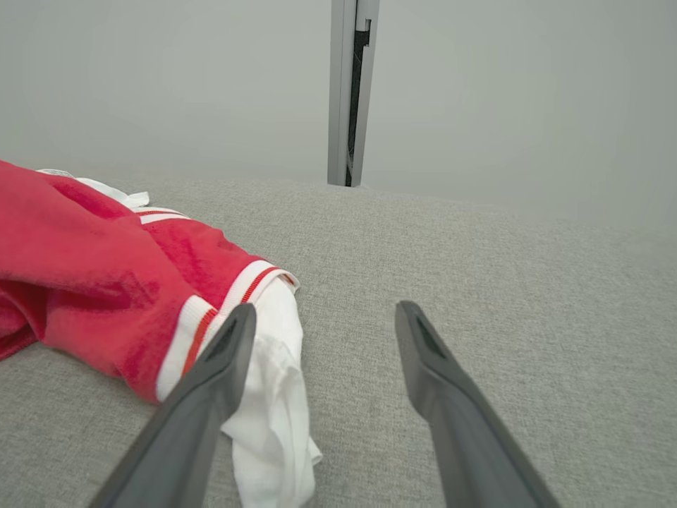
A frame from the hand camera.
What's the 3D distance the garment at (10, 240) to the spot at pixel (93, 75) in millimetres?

641mm.

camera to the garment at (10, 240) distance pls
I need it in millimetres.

154mm.

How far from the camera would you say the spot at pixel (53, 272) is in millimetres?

140mm.

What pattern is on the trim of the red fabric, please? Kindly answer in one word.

Stripes

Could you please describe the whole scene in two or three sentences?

A crumpled red garment with white and red striped trim lies on the left side of a grey, fabric-like surface, with some white cloth beside or under it. Two dark grey gripper fingers reach in from the bottom of the view. Behind the surface is a plain pale grey background with an upright metal-looking post near the middle.

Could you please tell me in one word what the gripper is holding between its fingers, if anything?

Nothing

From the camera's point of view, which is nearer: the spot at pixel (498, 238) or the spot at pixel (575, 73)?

The spot at pixel (498, 238).

